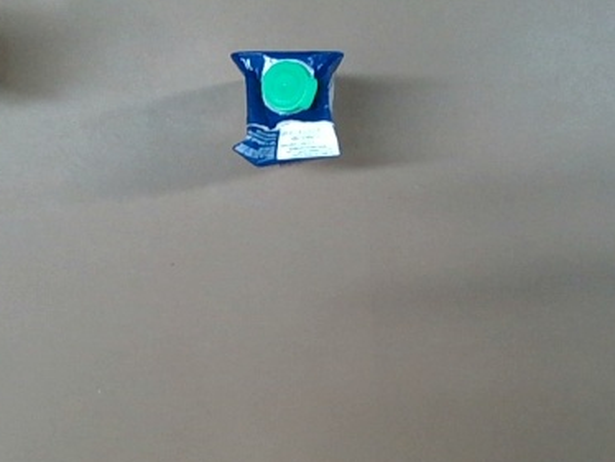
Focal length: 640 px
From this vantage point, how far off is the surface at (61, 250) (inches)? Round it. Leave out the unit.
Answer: 24
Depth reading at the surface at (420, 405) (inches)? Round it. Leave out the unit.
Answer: 25
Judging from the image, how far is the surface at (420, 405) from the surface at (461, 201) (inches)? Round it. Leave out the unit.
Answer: 8
